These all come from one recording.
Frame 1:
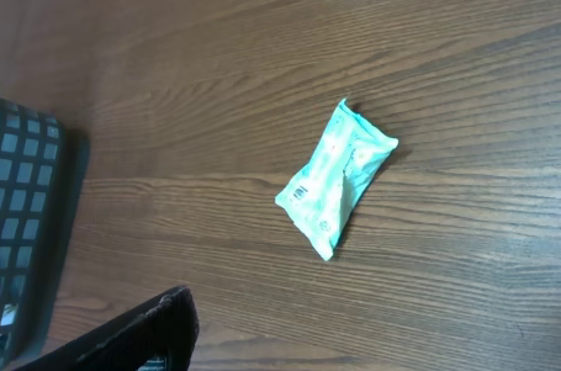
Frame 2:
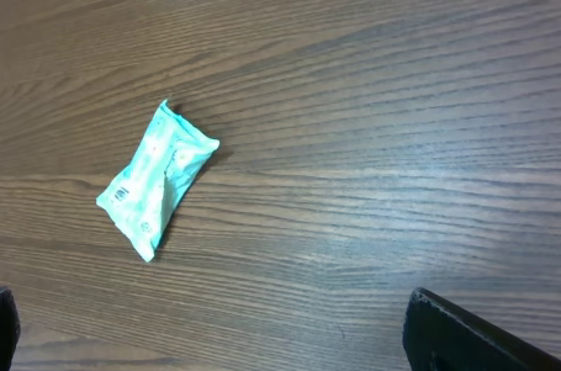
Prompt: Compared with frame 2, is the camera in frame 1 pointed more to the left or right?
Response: Left

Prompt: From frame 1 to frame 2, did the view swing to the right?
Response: Yes

